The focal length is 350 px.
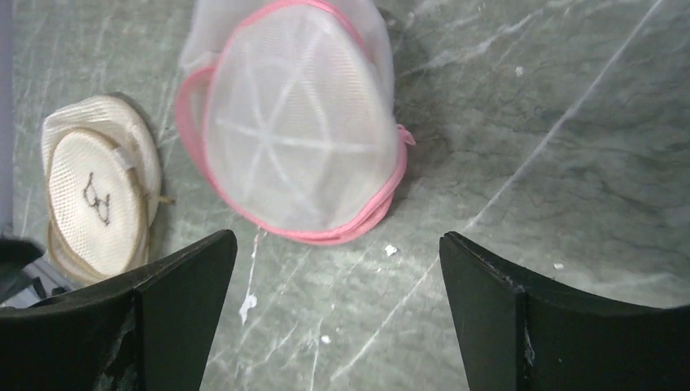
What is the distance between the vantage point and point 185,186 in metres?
0.338

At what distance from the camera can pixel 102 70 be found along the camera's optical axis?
1.287ft

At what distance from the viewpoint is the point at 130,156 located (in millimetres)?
342

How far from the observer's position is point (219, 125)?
251mm

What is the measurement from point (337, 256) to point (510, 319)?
183 mm

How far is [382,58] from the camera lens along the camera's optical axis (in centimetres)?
19.9

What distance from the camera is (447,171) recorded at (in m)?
0.215

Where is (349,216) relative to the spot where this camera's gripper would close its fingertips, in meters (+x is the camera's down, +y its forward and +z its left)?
(-0.004, 0.081, -0.004)

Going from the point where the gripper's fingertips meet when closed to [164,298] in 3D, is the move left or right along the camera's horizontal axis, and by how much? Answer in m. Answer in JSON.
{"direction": "left", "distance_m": 0.044}

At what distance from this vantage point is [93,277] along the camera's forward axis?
15.14 inches

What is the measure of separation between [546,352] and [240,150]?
21.0cm

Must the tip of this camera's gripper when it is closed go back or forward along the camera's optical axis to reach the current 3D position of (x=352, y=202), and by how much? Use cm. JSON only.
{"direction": "forward", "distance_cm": 7.1}

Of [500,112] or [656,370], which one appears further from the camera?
[500,112]

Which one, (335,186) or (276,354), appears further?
(276,354)

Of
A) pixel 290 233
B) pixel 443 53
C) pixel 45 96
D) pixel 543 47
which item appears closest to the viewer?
pixel 543 47

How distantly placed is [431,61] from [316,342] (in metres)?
0.220

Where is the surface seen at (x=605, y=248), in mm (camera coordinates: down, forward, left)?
(28, 179, -130)

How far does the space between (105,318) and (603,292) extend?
213 mm

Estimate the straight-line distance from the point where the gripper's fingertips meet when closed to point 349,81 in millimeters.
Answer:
83

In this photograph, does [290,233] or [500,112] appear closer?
[500,112]

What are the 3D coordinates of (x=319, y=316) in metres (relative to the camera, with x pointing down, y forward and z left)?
(0.095, 0.273, 0.025)

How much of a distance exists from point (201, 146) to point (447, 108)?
18.7cm

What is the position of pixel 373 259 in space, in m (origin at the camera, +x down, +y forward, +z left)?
(0.045, 0.245, -0.016)

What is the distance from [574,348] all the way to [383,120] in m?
0.142

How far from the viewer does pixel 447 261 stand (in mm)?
139

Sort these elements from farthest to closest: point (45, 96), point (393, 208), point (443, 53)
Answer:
point (45, 96) > point (393, 208) > point (443, 53)

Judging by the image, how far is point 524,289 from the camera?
0.082 metres
